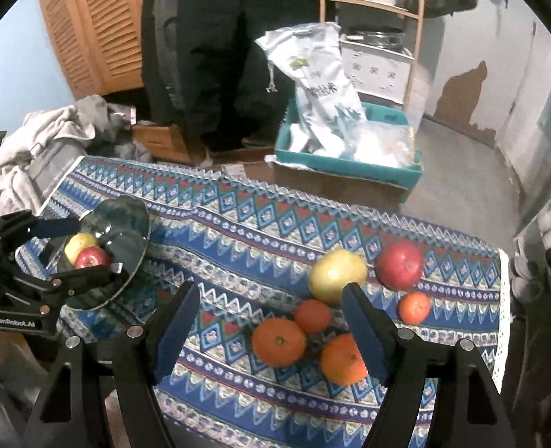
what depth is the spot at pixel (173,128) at 81.9 cm
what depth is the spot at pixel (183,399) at 22.2 cm
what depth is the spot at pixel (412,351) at 6.0 cm
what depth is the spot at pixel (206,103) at 55.8 cm
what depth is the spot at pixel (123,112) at 82.6 cm
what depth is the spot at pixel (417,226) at 34.3 cm
